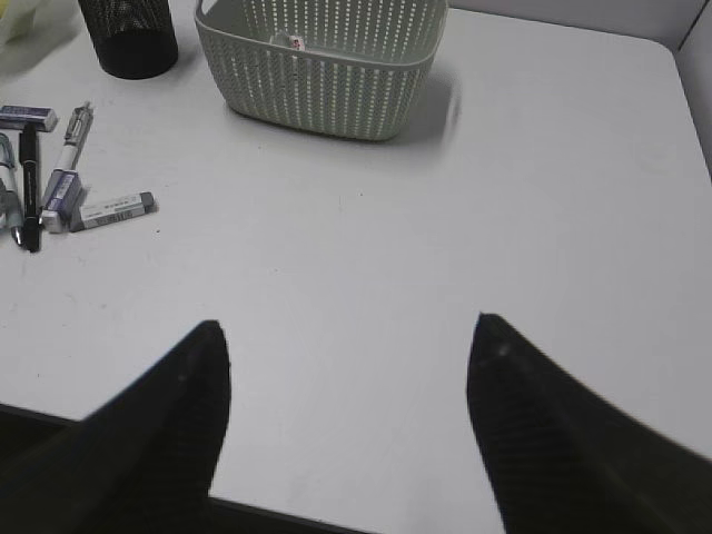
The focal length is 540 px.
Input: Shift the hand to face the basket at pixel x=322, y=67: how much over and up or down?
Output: Shift 1.8 cm left and 2.3 cm up.
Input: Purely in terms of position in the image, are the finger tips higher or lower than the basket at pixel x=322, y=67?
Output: In the image, the finger tips appear lower than the basket at pixel x=322, y=67.
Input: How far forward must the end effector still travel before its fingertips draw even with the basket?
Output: That'd be 35.8 cm.
